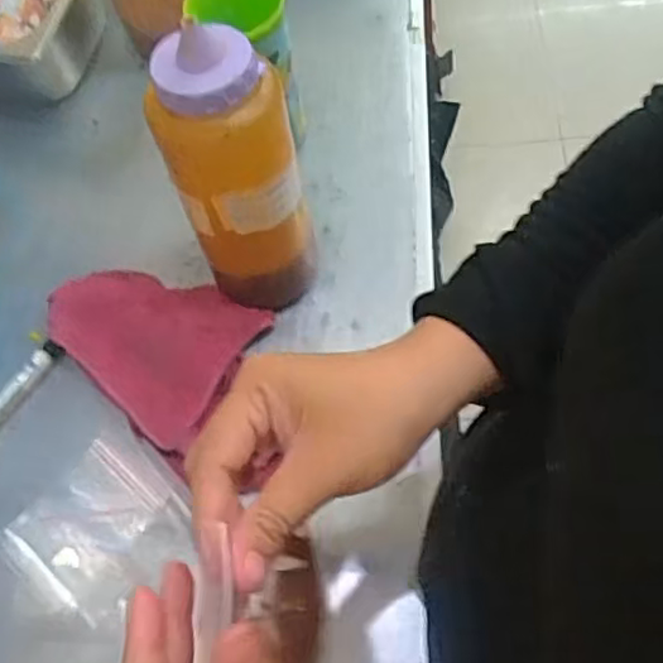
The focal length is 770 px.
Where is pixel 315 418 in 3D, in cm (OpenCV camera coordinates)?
(-0.6, 3.4, 32.4)

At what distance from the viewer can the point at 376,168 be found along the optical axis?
2.125 ft

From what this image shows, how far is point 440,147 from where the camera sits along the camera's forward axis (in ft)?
4.612

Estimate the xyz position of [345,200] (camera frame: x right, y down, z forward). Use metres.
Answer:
(0.012, -0.110, 0.631)

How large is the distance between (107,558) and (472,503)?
0.260 m

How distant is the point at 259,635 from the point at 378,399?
3.82 inches

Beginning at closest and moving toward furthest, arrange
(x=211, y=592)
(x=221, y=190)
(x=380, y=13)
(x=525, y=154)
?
(x=211, y=592), (x=221, y=190), (x=380, y=13), (x=525, y=154)

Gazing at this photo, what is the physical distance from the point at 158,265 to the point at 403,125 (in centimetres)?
24.1

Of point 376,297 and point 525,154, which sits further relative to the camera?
point 525,154

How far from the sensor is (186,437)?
1.817 ft

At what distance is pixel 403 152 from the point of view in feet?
2.143

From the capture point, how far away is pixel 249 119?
0.435 metres

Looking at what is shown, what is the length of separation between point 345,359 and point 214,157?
0.173 m

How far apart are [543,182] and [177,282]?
1.118 metres

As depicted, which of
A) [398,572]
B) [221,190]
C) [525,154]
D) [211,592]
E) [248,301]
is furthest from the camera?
[525,154]

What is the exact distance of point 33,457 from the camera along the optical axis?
59.2 cm

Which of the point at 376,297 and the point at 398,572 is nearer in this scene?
the point at 398,572

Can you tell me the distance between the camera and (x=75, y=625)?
530 mm

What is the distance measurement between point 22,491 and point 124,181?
0.264 m

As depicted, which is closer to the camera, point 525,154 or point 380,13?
point 380,13

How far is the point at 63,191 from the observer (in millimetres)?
697

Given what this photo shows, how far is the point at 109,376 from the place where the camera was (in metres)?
0.565

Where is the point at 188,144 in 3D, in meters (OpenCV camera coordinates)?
(-0.083, -0.110, 0.441)
